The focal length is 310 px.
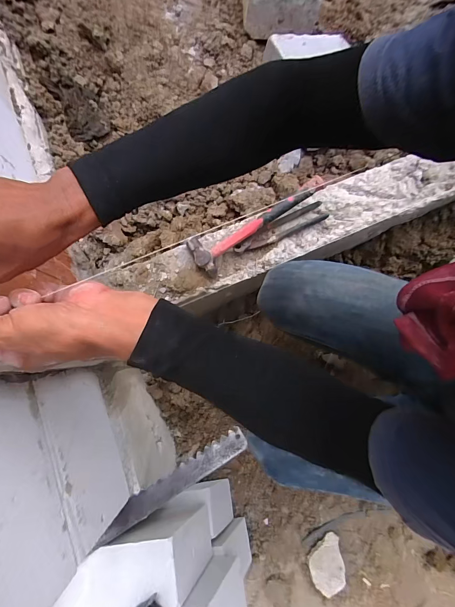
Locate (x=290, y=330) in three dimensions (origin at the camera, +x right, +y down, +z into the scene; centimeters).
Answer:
(11.6, 5.0, 56.3)

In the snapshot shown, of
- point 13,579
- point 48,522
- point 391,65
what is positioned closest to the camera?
point 391,65

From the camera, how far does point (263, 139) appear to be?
33.0cm

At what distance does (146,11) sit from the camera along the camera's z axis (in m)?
0.83

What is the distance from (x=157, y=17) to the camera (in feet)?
2.69

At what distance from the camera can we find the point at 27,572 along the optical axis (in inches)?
11.94

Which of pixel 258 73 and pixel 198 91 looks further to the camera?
pixel 198 91

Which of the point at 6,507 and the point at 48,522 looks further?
the point at 48,522

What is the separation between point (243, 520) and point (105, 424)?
48.3 cm

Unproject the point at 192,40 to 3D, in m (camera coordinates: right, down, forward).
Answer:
(-0.093, -0.688, 0.805)

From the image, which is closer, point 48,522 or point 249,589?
point 48,522

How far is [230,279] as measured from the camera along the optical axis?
2.139 ft

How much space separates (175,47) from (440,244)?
84.1cm

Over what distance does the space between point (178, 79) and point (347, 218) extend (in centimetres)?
57.5

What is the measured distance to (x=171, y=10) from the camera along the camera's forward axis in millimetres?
840

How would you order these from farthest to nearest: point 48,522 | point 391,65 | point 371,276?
point 371,276 → point 48,522 → point 391,65

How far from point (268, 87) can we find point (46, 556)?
0.54 m

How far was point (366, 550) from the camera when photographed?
0.79 m

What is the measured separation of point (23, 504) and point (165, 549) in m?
0.27

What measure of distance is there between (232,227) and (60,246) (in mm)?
449

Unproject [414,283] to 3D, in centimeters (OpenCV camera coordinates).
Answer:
(12.7, -1.3, 20.8)

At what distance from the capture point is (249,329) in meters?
0.80

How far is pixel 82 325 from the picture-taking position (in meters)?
0.24
